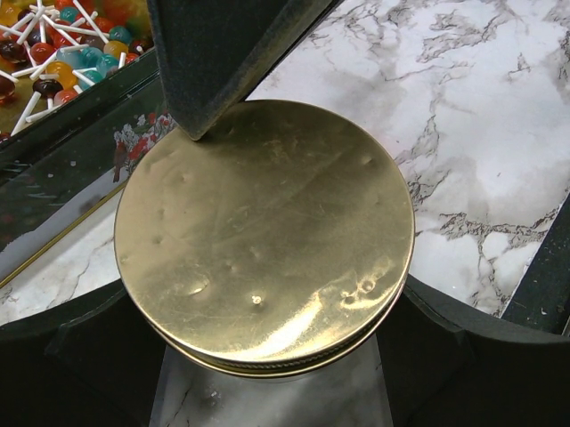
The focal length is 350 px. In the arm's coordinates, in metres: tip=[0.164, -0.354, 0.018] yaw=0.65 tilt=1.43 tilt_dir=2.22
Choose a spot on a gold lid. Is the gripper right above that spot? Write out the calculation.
Gold lid: at (267, 236)
Going straight down, the gripper lands at: (272, 262)
Gap right in the picture ≈ 0.000 m
Gap up in the picture ≈ -0.019 m, after correcting for the viewing angle (in raw pixels, the point is above the landing spot)
Picture right, in the arm's axes = (cos(yaw), sin(yaw)) = (cos(0.65), sin(0.65)) = (0.796, 0.605)
Picture up, in the arm's axes = (-sin(yaw), cos(yaw)) = (-0.605, 0.796)
Move = gap right × picture right + gap up × picture up = 0.000 × (0.796, 0.605) + (-0.019) × (-0.605, 0.796) = (0.011, -0.015) m
Target = tip + move = (0.164, -0.354) + (0.011, -0.015) = (0.175, -0.369) m
Distance to move = √(0.011² + (-0.015)²) = 0.019 m
Lined up (within 0.02 m)? 0.019 < 0.02, so yes
